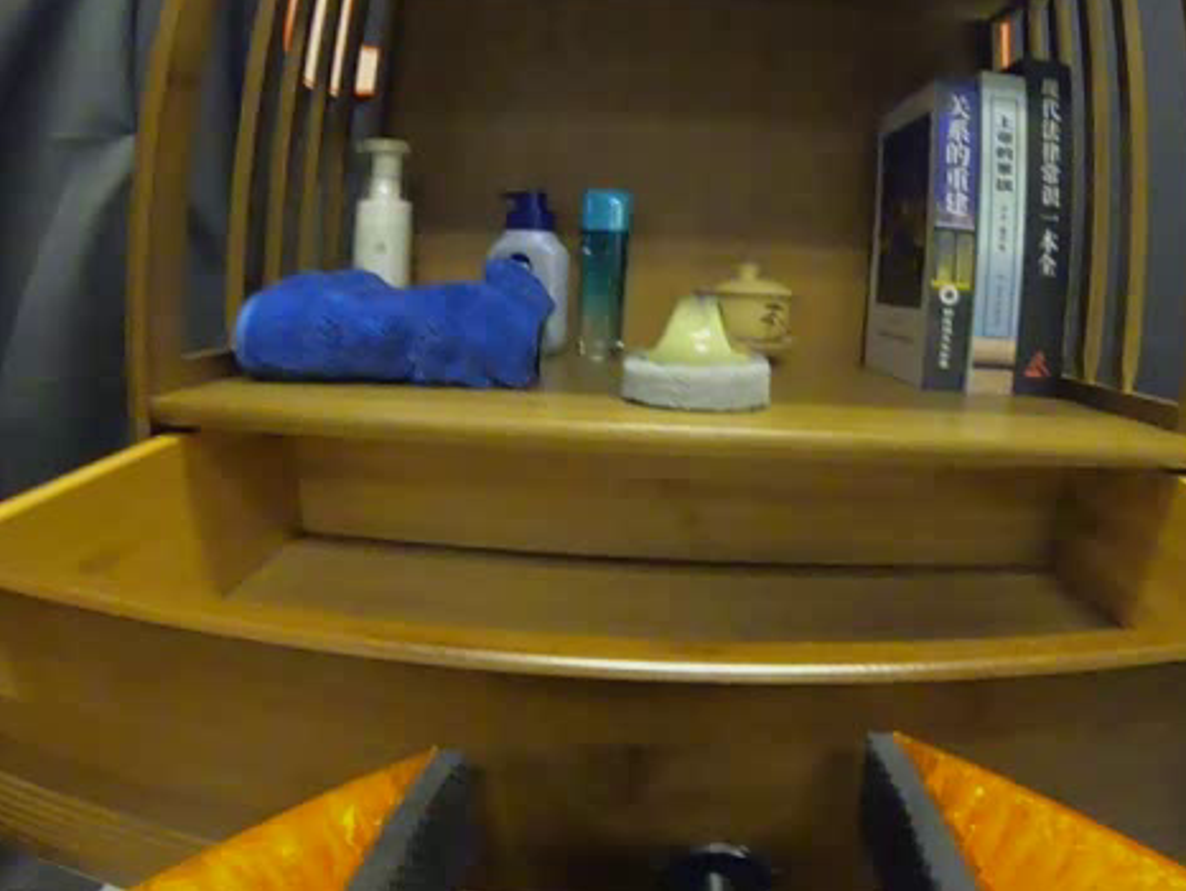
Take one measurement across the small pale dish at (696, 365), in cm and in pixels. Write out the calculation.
Real size ≈ 6.4 cm
Edge pixels: (629, 351), (754, 351)
Size in the image = 754 - 629 = 125 px
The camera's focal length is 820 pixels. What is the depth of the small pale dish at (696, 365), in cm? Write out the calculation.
Depth = focal length * real size / size in the image = 820 * 6.4 / 125 = 42.0 cm
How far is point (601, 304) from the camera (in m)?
0.64
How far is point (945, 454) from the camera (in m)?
0.36
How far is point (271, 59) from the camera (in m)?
0.42
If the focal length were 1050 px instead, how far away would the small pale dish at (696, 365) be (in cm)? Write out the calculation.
Depth = focal length * real size / size in the image = 1050 * 6.4 / 125 = 53.8 cm
